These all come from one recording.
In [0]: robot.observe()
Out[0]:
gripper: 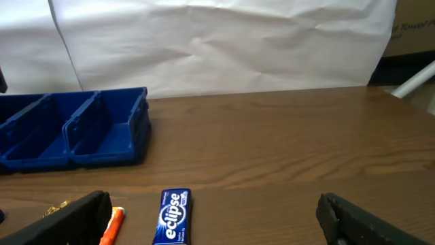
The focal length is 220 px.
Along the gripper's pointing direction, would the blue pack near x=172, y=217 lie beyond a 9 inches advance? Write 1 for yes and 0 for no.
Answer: 0
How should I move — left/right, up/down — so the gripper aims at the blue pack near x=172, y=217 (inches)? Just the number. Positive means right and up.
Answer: (-2.1, -5.8)
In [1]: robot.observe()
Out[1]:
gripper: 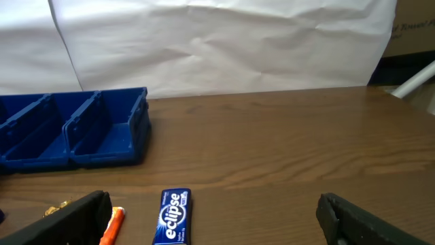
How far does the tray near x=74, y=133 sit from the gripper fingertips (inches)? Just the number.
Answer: 13.2
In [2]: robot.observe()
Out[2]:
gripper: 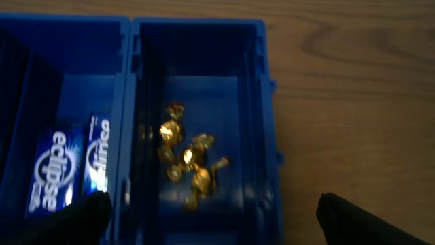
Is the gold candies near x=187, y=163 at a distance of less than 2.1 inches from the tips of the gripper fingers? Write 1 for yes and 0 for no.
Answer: 0
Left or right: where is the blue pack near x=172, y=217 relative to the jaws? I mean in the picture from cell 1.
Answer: left
